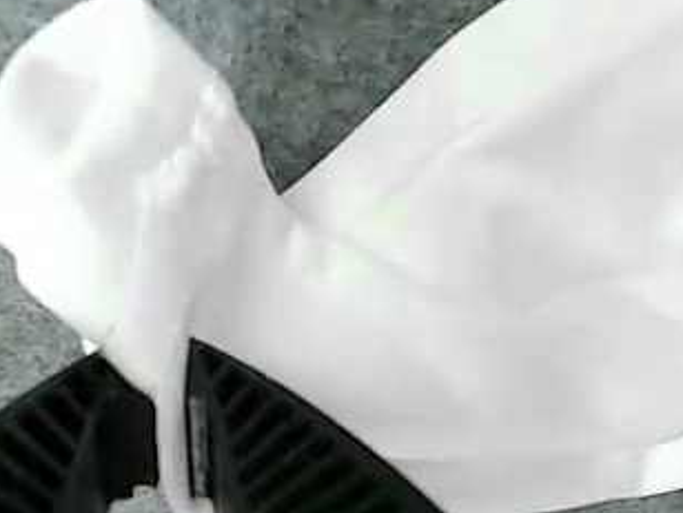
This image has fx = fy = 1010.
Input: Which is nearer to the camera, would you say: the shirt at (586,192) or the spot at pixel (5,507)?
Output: The spot at pixel (5,507)
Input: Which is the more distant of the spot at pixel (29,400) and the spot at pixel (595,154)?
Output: The spot at pixel (595,154)
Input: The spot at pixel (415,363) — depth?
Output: 6.6 in
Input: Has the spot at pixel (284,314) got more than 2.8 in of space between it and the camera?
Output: Yes
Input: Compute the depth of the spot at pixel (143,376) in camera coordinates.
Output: 5.0 in
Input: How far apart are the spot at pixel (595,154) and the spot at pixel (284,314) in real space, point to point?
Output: 2.1 in
